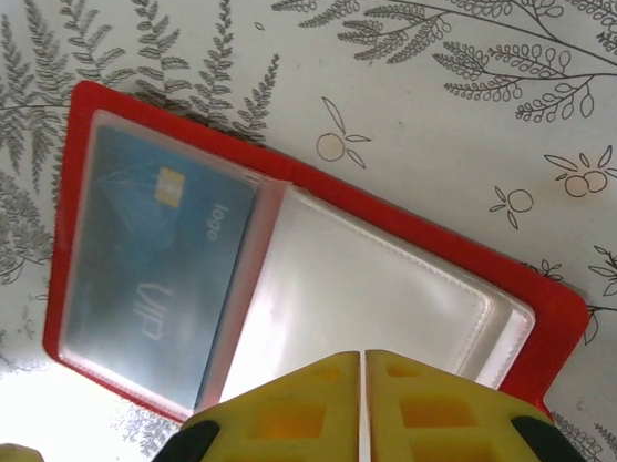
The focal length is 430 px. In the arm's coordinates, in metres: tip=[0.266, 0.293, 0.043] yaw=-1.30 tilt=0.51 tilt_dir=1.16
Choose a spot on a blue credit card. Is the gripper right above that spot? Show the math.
Blue credit card: pixel (166, 217)
Spot straight below the gripper: (398, 328)
Error right in the image ≈ -0.072 m
Error up in the image ≈ 0.027 m
Image right, in the arm's axes = (cos(yaw), sin(yaw)) = (cos(-1.30), sin(-1.30)) = (0.267, -0.964)
Image up, in the arm's axes = (-sin(yaw), cos(yaw)) = (0.964, 0.267)
Move = error right × image right + error up × image up = -0.072 × (0.267, -0.964) + 0.027 × (0.964, 0.267) = (0.007, 0.077) m
Target = tip + move = (0.266, 0.293) + (0.007, 0.077) = (0.273, 0.370) m
Length of the move = √(0.007² + 0.077²) = 0.077 m
Lined up (within 0.02 m)? 0.077 ≥ 0.02, so no
